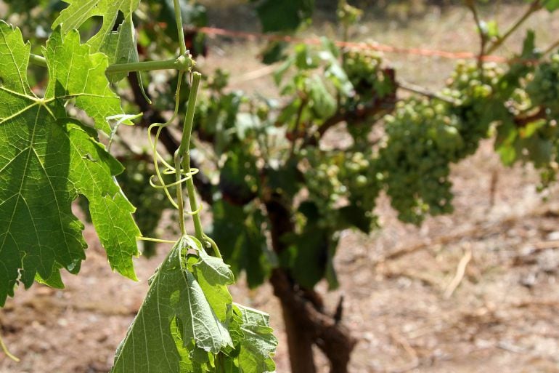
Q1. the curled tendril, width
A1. About 3 centimetres.

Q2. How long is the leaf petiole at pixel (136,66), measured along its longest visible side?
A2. About 9 centimetres.

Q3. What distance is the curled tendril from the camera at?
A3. About 66 centimetres.

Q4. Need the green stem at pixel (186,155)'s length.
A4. About 9 centimetres.

